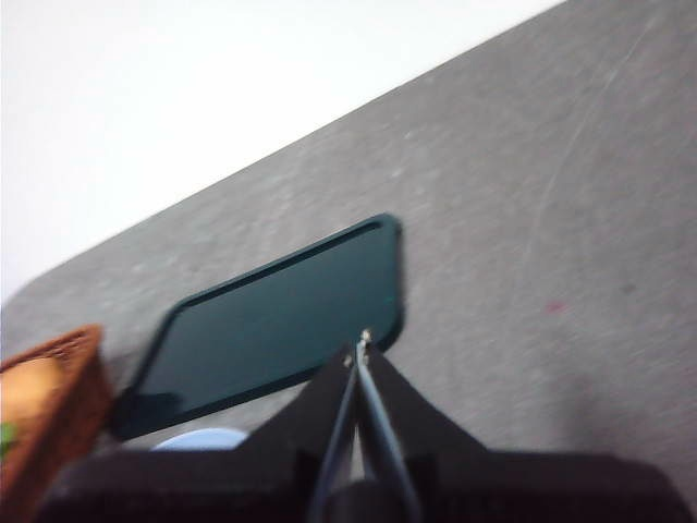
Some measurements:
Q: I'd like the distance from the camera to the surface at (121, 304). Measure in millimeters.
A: 607 millimeters
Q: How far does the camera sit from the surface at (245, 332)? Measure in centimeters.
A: 39.2 centimeters
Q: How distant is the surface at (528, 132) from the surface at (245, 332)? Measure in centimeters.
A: 29.2 centimeters
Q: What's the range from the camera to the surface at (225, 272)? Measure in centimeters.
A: 51.5 centimeters
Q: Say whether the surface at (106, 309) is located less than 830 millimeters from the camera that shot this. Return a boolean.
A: true
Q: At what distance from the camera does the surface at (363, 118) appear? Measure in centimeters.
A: 68.0 centimeters
